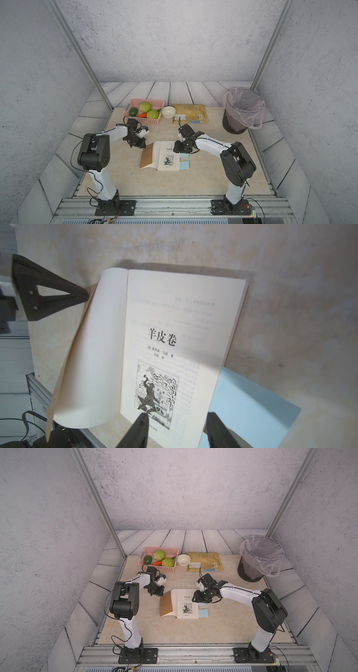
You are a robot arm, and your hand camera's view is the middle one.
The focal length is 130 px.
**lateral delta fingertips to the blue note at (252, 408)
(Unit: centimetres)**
Right: 6.7 centimeters

